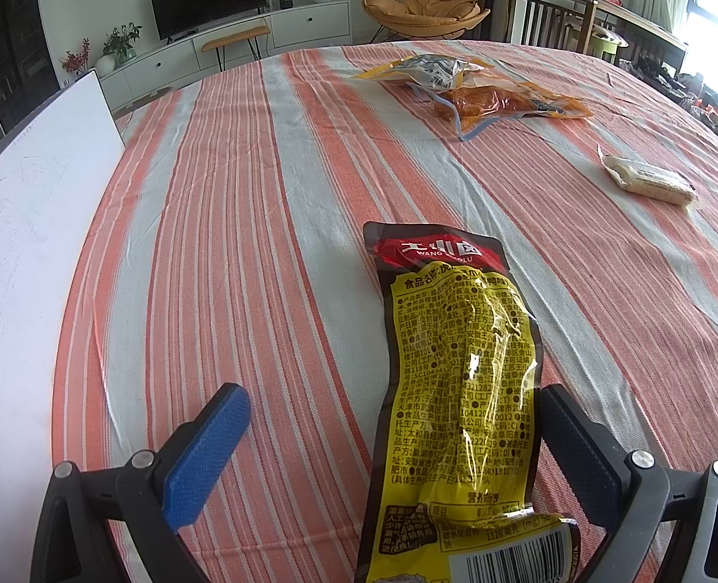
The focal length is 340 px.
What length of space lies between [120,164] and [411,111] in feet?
0.90

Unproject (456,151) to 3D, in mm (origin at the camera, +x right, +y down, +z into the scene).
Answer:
(62, -92, 201)

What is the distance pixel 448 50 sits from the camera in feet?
1.22

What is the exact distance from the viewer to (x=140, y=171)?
229 millimetres

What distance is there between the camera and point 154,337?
135mm

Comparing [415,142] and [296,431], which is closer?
[296,431]

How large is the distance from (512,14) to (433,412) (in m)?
2.60

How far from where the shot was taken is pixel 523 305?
114 mm

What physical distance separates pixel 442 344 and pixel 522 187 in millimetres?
126

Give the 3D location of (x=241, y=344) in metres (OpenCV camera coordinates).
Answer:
(-0.048, 0.021, 0.130)

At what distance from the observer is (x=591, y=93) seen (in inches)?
11.49

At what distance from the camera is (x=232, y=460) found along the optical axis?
0.336 feet

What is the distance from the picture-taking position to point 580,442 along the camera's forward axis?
0.223 feet

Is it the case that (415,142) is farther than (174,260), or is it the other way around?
(415,142)

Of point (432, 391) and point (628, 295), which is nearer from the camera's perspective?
point (432, 391)

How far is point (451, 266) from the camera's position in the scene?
0.12 metres

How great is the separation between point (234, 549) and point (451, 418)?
0.09m
